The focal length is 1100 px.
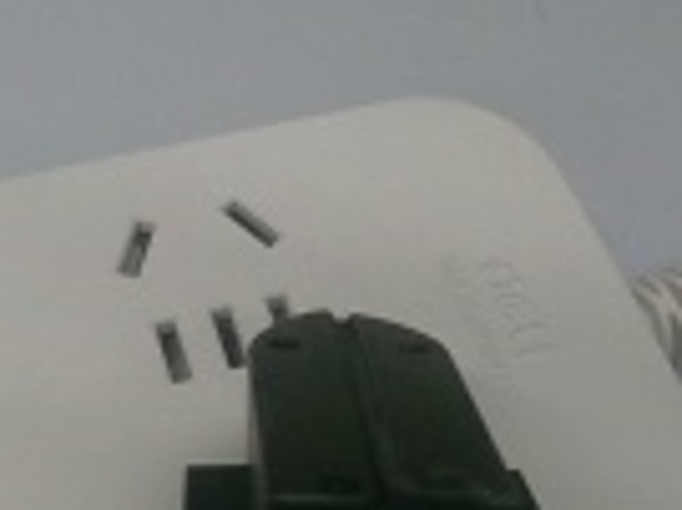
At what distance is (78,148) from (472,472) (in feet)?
0.381

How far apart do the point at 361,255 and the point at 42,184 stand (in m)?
0.039

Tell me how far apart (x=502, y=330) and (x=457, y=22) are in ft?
0.299

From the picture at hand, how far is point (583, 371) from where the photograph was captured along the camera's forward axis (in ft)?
0.409

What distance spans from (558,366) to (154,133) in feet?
0.274

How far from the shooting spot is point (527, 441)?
0.118m

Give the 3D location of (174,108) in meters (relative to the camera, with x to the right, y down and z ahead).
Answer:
(-0.028, -0.024, 0.183)

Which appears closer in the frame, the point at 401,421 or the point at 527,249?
the point at 401,421

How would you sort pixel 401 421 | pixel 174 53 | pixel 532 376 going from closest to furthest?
pixel 401 421 < pixel 532 376 < pixel 174 53

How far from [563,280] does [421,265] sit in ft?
0.054

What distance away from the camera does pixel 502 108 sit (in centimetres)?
19.2

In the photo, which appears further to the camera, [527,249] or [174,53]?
[174,53]

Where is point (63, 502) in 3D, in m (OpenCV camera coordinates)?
(-0.028, 0.025, 0.107)

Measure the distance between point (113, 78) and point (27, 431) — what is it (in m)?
0.089

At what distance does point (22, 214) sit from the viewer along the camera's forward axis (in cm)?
12.8

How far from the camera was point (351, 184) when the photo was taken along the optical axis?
137 mm

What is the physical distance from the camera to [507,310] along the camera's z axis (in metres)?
0.128

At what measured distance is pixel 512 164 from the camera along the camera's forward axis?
14.2cm

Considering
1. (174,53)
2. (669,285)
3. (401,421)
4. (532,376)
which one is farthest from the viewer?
(174,53)

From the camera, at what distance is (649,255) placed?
0.177 meters

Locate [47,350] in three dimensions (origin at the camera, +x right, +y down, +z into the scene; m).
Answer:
(-0.032, 0.010, 0.117)

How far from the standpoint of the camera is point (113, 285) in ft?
0.404
